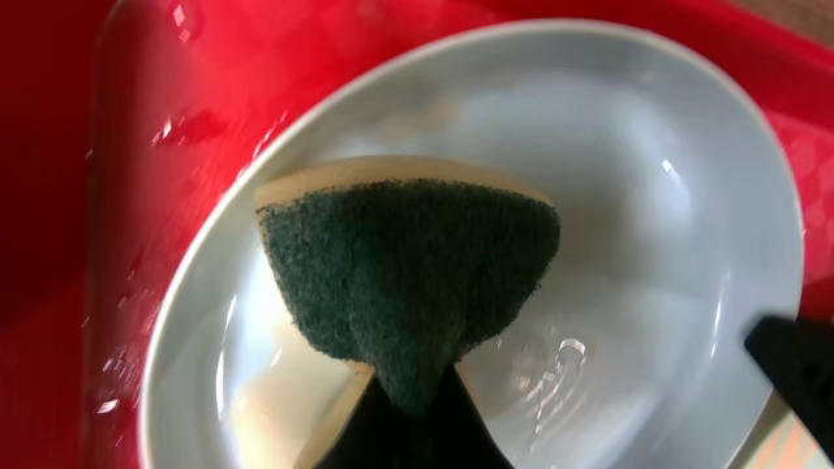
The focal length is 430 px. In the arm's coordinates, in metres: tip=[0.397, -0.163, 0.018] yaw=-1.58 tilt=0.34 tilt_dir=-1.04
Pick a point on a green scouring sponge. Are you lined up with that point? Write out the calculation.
Green scouring sponge: at (409, 239)
Where the gripper would land: (391, 339)
Error right in the image ≈ -0.004 m
Error up in the image ≈ 0.039 m
Image right, in the arm's axes = (cos(yaw), sin(yaw)) = (cos(-1.58), sin(-1.58)) = (-0.009, -1.000)
Image up, in the arm's axes = (-sin(yaw), cos(yaw)) = (1.000, -0.009)
Move = error right × image right + error up × image up = -0.004 × (-0.009, -1.000) + 0.039 × (1.000, -0.009) = (0.039, 0.004) m
Goal = tip + move = (0.397, -0.163) + (0.039, 0.004) = (0.436, -0.159) m
Length of the move = √(0.039² + 0.004²) = 0.039 m
Lined up (within 0.02 m)? 0.039 ≥ 0.02, so no
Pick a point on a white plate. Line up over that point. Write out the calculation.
White plate: at (580, 104)
Where the gripper would land: (391, 339)
Error right in the image ≈ 0.049 m
Error up in the image ≈ 0.061 m
Image right, in the arm's axes = (cos(yaw), sin(yaw)) = (cos(-1.58), sin(-1.58)) = (-0.009, -1.000)
Image up, in the arm's axes = (-sin(yaw), cos(yaw)) = (1.000, -0.009)
Move = error right × image right + error up × image up = 0.049 × (-0.009, -1.000) + 0.061 × (1.000, -0.009) = (0.061, -0.050) m
Goal = tip + move = (0.397, -0.163) + (0.061, -0.050) = (0.458, -0.213) m
Length of the move = √(0.061² + (-0.050)²) = 0.079 m
Lined up to begin with (within 0.02 m)? 0.079 ≥ 0.02, so no
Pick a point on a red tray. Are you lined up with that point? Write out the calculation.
Red tray: at (215, 67)
Where the gripper would land: (391, 339)
Error right in the image ≈ -0.037 m
Error up in the image ≈ 0.069 m
Image right, in the arm's axes = (cos(yaw), sin(yaw)) = (cos(-1.58), sin(-1.58)) = (-0.009, -1.000)
Image up, in the arm's axes = (-sin(yaw), cos(yaw)) = (1.000, -0.009)
Move = error right × image right + error up × image up = -0.037 × (-0.009, -1.000) + 0.069 × (1.000, -0.009) = (0.069, 0.036) m
Goal = tip + move = (0.397, -0.163) + (0.069, 0.036) = (0.466, -0.127) m
Length of the move = √(0.069² + 0.036²) = 0.078 m
Lined up (within 0.02 m)? 0.078 ≥ 0.02, so no
